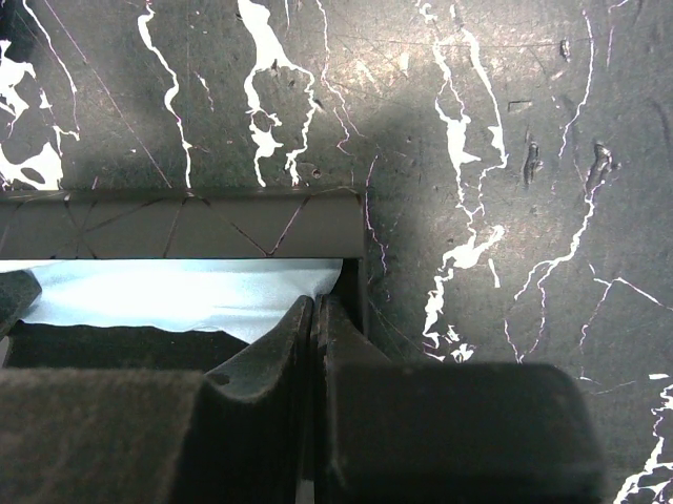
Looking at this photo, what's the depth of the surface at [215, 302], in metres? 0.157 m
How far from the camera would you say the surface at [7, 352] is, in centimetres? 18.5 cm
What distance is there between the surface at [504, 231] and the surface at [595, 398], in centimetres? 7.8 cm
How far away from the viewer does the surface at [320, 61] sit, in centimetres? 13.4 cm
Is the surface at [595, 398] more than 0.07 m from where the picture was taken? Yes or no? yes
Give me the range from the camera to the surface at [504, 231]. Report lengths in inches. 5.6 in
